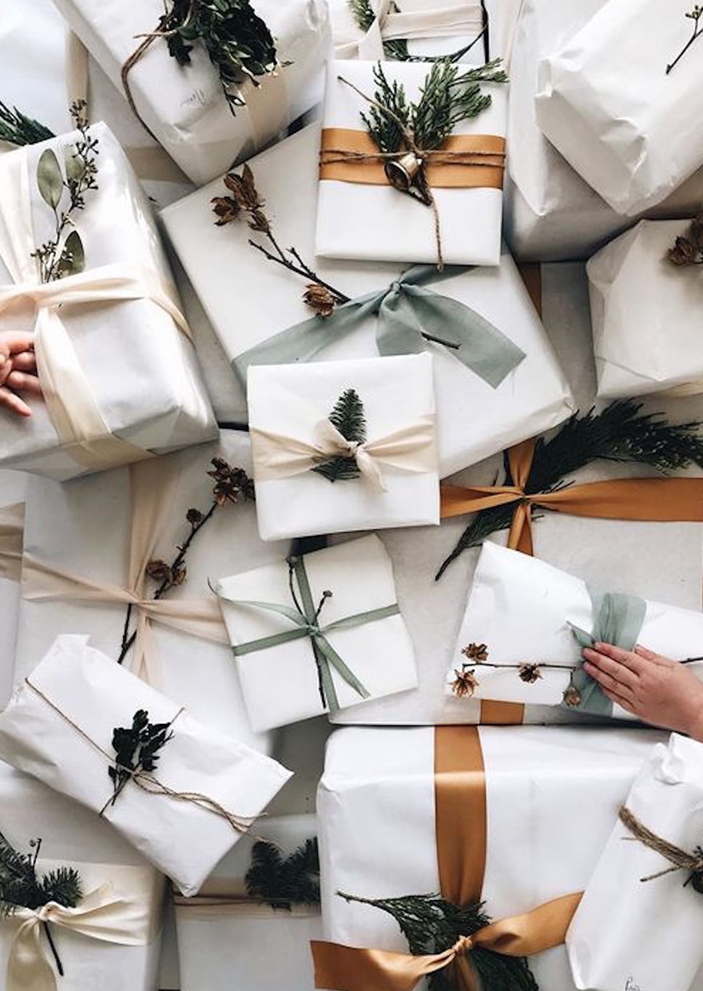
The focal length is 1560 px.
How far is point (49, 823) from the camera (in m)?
1.52
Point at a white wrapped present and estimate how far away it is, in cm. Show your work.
Position in the image: (362, 328)
Endpoints: (168, 209), (569, 411)
Size in the image = √((569 - 168)² + (411 - 209)²) = 449 px
Real size ≈ 43.0 cm
Depth = focal length · real size / size in the image = 1560 · 43.0 / 449 = 149.4 cm
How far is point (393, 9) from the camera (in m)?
1.58
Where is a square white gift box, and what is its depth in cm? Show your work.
Position in the image: (390, 209)
Endpoints: (323, 114), (499, 251)
Size in the image = √((499 - 323)² + (251 - 114)²) = 223 px
Real size ≈ 21.1 cm
Depth = focal length · real size / size in the image = 1560 · 21.1 / 223 = 147.6 cm
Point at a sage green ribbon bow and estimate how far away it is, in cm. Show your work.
Position in the image: (398, 328)
Endpoints: (234, 360), (509, 338)
Size in the image = √((509 - 234)² + (360 - 338)²) = 276 px
Real size ≈ 26.4 cm
Depth = focal length · real size / size in the image = 1560 · 26.4 / 276 = 149.2 cm
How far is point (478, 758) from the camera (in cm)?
144.4
